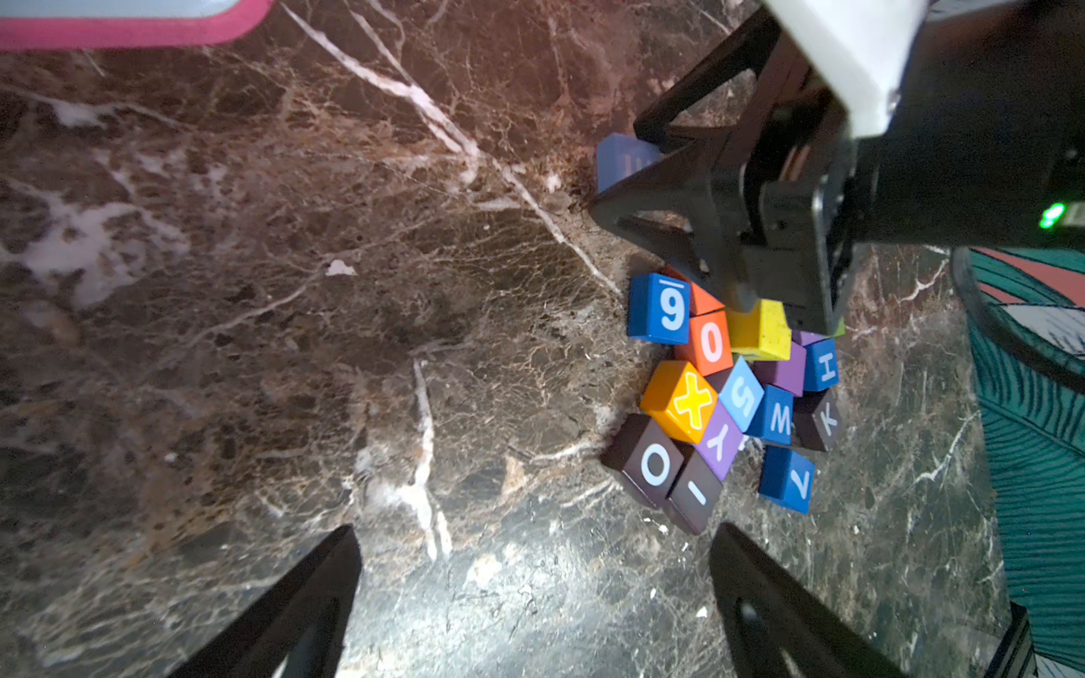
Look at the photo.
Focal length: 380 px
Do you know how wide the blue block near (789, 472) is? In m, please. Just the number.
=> 0.033
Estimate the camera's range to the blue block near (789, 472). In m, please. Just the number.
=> 0.231
